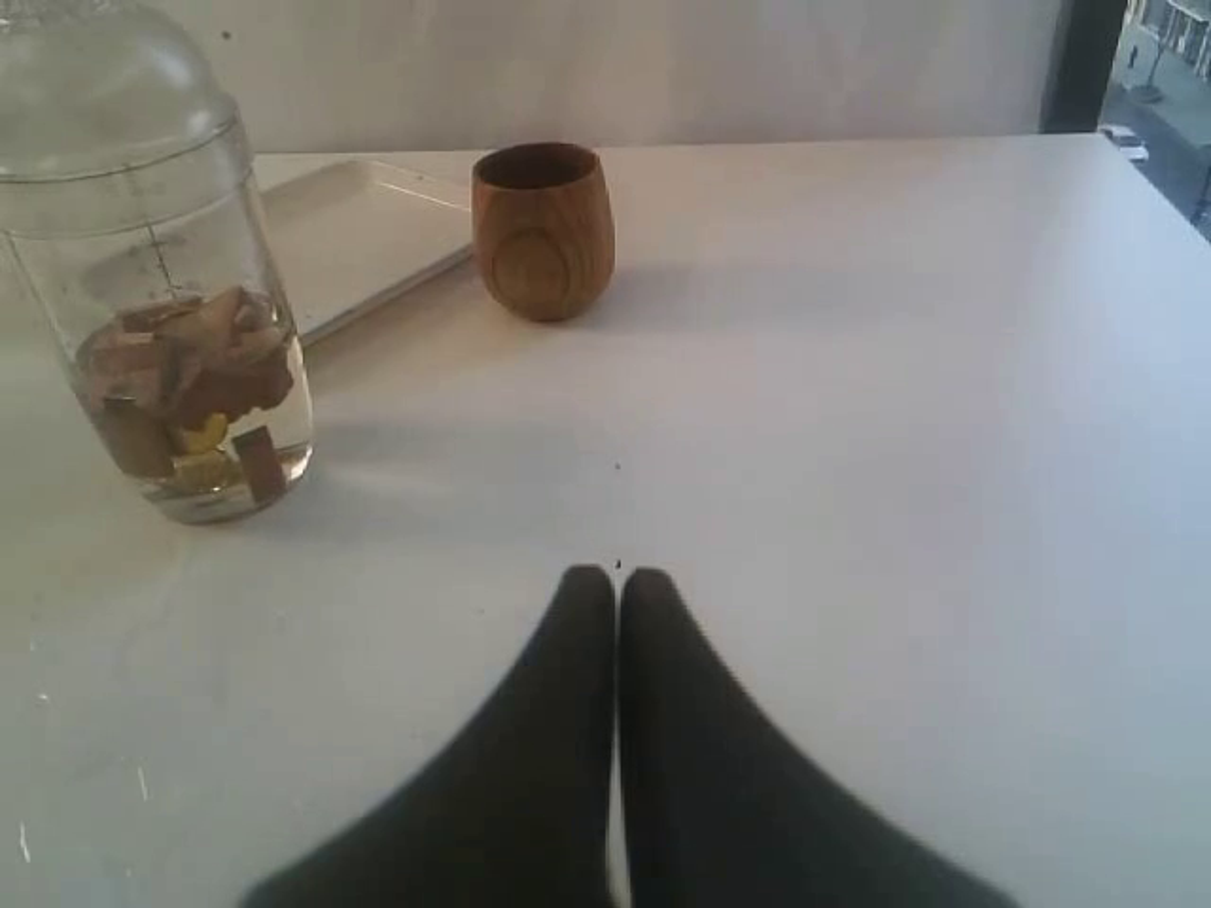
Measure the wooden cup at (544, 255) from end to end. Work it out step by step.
True size ≈ 8.9 cm
Endpoints: (544, 144), (544, 320)
Apparent size = 320 - 144 = 176 px
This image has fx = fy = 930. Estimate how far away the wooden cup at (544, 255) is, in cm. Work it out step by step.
Depth = focal length * true size / apparent size = 930 * 8.9 / 176 = 47.0 cm
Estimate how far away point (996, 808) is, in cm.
25.1
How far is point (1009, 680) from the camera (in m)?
0.285
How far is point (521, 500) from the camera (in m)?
0.368
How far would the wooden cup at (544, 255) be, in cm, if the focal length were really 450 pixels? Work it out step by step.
Depth = focal length * true size / apparent size = 450 * 8.9 / 176 = 22.8 cm
